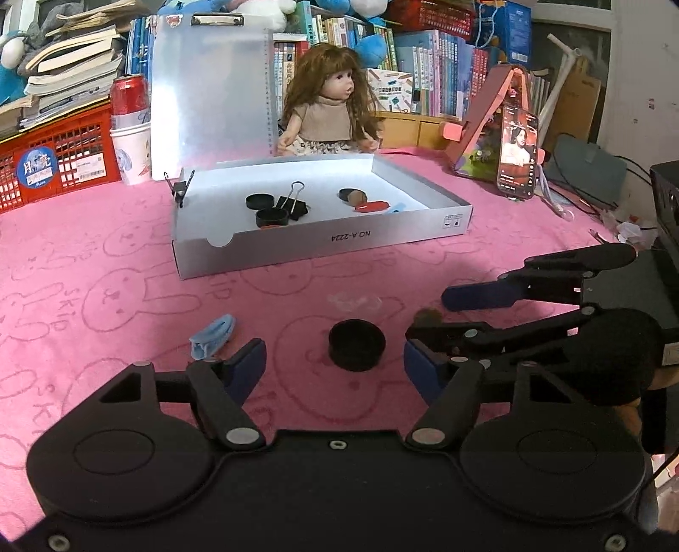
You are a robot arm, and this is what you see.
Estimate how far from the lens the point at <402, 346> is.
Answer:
0.19 m
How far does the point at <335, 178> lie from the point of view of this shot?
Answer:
0.45 m
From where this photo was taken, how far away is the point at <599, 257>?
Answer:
0.15 m
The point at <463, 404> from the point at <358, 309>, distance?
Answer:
0.15 m
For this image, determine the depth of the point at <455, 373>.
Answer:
0.09 m
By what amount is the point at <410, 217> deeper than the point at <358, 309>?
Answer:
0.07 m
